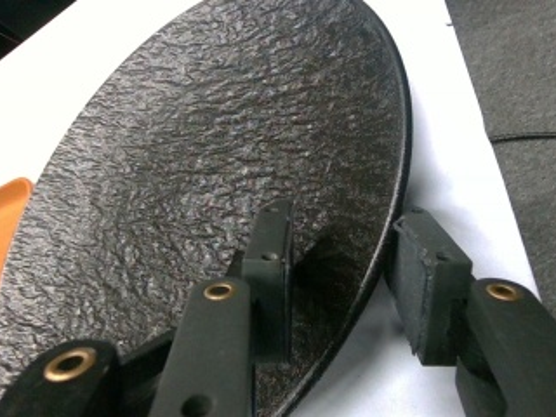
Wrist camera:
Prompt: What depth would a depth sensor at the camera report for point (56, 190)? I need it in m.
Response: 0.208 m

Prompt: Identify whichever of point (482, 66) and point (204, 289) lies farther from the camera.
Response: Point (482, 66)

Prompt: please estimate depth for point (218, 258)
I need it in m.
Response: 0.132 m

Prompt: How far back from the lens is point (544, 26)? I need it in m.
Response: 0.798 m

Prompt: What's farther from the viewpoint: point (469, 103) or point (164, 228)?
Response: Point (164, 228)

